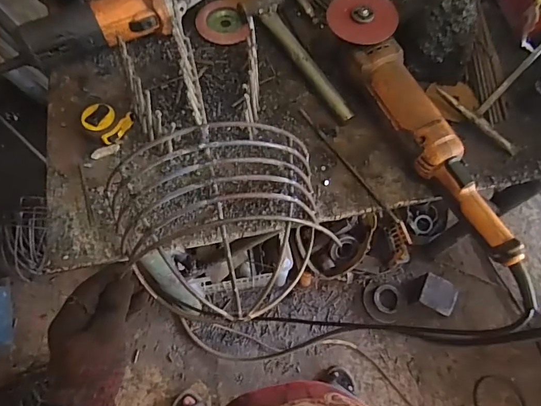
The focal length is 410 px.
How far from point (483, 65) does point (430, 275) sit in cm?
83.0

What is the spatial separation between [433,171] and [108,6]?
47.2cm

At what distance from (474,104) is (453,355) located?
96.7cm

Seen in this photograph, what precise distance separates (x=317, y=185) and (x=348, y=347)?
0.91 meters

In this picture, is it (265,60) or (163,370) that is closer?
(265,60)

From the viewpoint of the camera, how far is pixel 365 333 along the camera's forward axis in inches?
51.25

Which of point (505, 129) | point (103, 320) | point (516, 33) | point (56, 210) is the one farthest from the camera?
point (516, 33)

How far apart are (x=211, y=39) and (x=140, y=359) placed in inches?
40.39

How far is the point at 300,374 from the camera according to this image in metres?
1.25

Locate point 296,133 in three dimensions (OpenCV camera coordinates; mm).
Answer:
(34, -96, 553)

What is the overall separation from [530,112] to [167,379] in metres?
1.15

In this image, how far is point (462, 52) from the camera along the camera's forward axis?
1.776ft

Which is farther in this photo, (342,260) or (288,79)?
(342,260)

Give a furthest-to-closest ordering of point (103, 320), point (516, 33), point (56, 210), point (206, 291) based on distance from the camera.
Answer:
point (206, 291), point (516, 33), point (56, 210), point (103, 320)

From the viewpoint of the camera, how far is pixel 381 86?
51.9 centimetres

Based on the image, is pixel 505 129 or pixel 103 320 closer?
pixel 103 320

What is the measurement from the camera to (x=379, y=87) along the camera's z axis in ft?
1.70

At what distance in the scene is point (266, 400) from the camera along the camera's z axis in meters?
0.39

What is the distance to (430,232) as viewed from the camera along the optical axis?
1346mm

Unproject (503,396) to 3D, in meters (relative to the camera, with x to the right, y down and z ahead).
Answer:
(0.681, 0.562, 1.263)

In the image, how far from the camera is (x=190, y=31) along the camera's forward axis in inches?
23.53

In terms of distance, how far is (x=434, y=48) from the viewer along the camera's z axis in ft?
1.75

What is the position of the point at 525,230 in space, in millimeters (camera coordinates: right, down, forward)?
(864, 90, 1426)
